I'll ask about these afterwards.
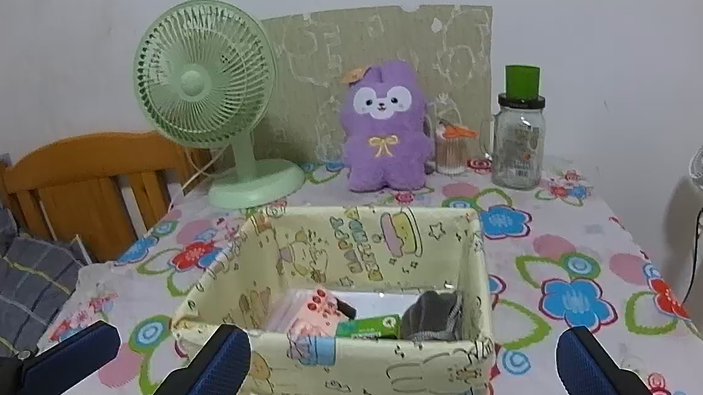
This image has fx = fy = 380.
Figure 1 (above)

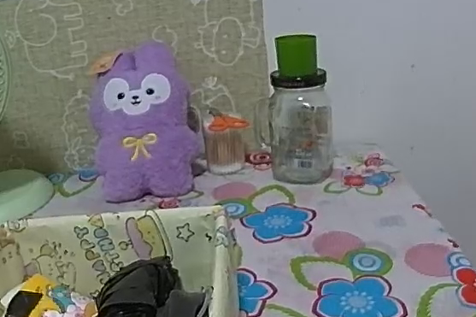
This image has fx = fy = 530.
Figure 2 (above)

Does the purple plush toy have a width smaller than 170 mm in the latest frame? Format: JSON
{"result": true}
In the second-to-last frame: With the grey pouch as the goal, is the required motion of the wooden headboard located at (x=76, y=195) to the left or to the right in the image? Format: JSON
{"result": "right"}
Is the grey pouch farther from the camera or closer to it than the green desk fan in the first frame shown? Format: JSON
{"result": "closer"}
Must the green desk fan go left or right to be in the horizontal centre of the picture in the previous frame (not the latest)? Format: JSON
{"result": "right"}
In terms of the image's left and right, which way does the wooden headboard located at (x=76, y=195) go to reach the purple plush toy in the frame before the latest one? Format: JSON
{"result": "right"}
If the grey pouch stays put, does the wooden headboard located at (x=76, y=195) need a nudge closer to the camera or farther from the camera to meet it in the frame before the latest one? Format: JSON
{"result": "closer"}
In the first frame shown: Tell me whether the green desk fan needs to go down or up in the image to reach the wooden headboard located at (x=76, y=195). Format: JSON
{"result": "down"}
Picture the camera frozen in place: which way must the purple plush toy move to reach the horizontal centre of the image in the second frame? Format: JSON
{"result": "right"}
